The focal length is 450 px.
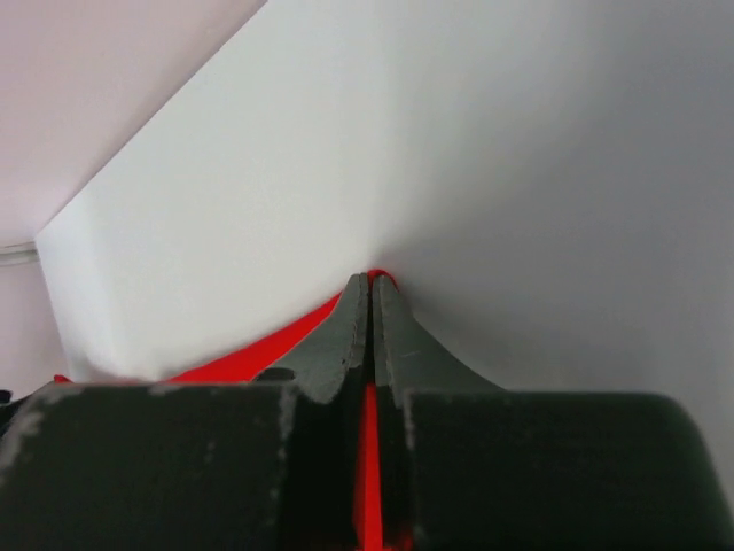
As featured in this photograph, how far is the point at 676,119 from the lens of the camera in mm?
97

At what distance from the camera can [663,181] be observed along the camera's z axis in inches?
3.92

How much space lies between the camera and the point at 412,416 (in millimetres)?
33

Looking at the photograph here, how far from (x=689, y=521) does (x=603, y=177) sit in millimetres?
95

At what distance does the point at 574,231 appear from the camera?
11.4 cm

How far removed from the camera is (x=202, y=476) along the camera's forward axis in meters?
0.031

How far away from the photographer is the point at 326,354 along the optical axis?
8.3 cm

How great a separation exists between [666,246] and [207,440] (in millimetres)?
107

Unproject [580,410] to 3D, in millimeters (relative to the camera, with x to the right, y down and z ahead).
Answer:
(16, 11, 33)

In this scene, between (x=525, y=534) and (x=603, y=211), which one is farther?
(x=603, y=211)

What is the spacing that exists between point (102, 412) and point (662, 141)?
0.116 meters

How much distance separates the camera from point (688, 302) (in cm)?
9.9

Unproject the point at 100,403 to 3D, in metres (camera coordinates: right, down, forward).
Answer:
(-0.021, 0.010, 0.033)

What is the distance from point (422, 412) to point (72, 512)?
1.01 inches

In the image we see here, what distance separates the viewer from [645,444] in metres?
0.032

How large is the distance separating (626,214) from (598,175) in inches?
0.47

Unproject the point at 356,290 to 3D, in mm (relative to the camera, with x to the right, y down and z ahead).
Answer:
(-5, 5, 124)

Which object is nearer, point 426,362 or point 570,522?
point 570,522

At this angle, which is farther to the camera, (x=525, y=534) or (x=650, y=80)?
(x=650, y=80)

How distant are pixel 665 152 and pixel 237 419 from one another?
0.108m

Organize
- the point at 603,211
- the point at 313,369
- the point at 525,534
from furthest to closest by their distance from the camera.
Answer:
1. the point at 603,211
2. the point at 313,369
3. the point at 525,534

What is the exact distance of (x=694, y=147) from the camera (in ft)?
0.312

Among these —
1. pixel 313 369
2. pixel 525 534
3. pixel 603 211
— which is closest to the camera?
pixel 525 534
